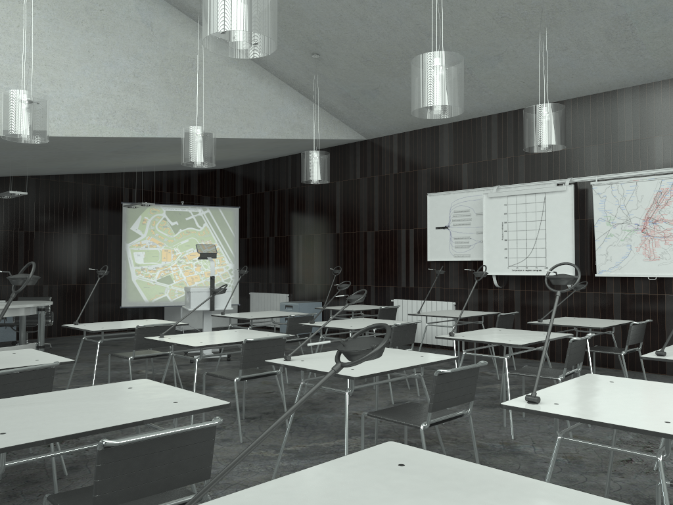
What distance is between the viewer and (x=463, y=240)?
8.11 meters

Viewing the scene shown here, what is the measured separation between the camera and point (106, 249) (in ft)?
34.1

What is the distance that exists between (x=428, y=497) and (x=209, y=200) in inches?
439

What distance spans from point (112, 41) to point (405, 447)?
6178 mm

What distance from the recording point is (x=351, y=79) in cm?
780

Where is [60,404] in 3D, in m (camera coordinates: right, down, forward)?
(-1.05, 0.58, 2.22)

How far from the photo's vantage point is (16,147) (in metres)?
6.41

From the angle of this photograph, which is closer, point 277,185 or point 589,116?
point 589,116

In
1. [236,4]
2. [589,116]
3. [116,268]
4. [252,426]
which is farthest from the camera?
[116,268]

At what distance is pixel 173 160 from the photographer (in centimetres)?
948

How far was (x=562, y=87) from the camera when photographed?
701 centimetres

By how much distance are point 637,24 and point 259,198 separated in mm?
7235

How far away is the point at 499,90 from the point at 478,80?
0.32 m

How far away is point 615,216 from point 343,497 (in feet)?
20.5

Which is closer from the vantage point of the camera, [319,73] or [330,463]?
[330,463]

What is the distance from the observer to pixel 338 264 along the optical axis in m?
9.81

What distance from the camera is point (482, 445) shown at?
387 centimetres

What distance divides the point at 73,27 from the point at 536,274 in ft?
19.5

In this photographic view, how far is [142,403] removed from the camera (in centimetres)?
224

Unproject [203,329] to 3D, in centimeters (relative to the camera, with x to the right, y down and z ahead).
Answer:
(-170, 99, 744)

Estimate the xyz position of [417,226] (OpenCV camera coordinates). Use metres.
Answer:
(1.20, -0.39, 8.71)

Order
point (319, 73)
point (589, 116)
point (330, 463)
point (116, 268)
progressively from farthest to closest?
point (116, 268), point (319, 73), point (589, 116), point (330, 463)

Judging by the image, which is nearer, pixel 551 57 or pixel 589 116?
pixel 551 57
